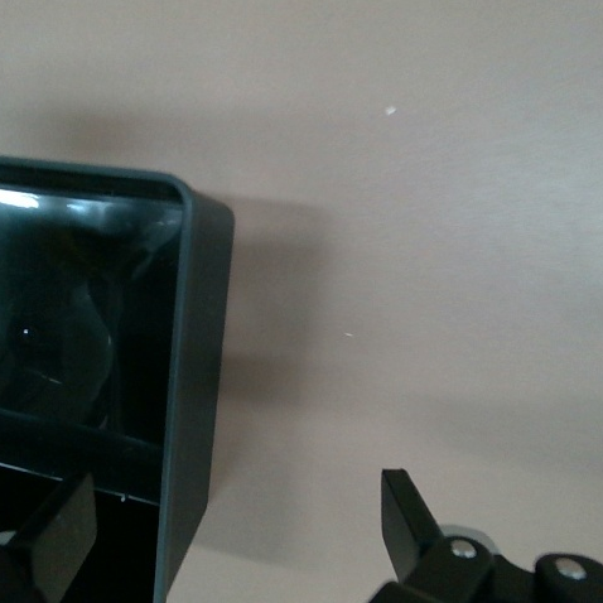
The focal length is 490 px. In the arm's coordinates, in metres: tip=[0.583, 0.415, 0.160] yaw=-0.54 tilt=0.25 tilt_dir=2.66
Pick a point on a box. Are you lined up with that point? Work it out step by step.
Box: pixel (44, 322)
Where the gripper would land: (311, 362)
Gap right in the image ≈ -0.192 m
Gap up in the image ≈ 0.023 m
Image right, in the arm's axes = (cos(yaw), sin(yaw)) = (cos(-0.54), sin(-0.54)) = (0.858, -0.514)
Image up, in the arm's axes = (-sin(yaw), cos(yaw)) = (0.514, 0.858)
Move = gap right × image right + gap up × image up = -0.192 × (0.858, -0.514) + 0.023 × (0.514, 0.858) = (-0.153, 0.118) m
Target = tip + move = (0.583, 0.415) + (-0.153, 0.118) = (0.430, 0.533) m
Length of the move = √((-0.153)² + 0.118²) = 0.193 m
Lined up (within 0.02 m)? 0.193 ≥ 0.02, so no
